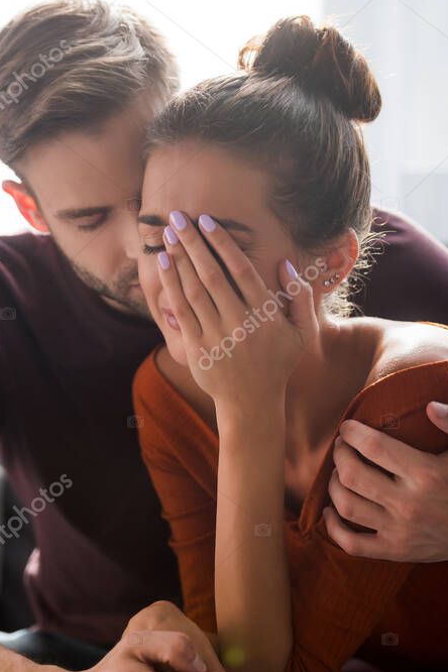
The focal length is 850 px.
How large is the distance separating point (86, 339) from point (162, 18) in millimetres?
389

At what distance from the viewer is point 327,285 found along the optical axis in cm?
76

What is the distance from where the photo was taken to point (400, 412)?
0.66 meters

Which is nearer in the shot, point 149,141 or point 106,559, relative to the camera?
point 149,141

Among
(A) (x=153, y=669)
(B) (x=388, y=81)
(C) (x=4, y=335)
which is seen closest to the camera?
(A) (x=153, y=669)

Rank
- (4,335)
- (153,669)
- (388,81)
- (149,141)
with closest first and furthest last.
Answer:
1. (153,669)
2. (149,141)
3. (4,335)
4. (388,81)

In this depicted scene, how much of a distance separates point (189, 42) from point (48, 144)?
14.4 inches

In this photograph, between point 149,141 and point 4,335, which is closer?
point 149,141

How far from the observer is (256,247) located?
695 mm

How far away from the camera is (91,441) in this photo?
3.02 ft

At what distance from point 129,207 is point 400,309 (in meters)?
0.32

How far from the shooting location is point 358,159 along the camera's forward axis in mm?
744

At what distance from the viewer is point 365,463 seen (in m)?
0.67

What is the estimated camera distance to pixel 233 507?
69 cm

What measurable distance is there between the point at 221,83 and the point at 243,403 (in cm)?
27

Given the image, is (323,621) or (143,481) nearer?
(323,621)

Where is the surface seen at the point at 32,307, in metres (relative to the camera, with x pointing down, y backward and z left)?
(-0.03, -0.92, 0.21)

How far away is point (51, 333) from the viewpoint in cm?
92

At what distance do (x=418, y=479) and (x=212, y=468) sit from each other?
23 centimetres

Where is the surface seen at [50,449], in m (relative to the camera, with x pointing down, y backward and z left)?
(0.12, -0.92, 0.19)

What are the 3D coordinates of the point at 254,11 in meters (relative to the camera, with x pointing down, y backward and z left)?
(-0.44, -1.18, -0.04)

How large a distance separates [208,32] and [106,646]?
0.80 metres

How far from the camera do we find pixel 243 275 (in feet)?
2.16
